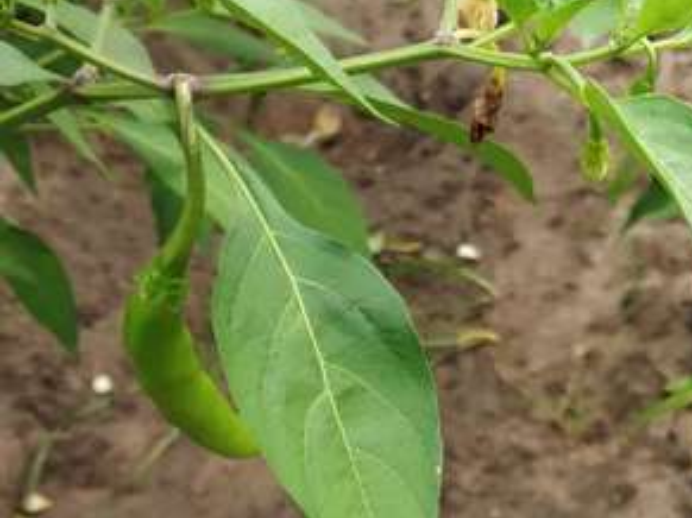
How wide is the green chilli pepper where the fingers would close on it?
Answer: 0.013 metres wide.
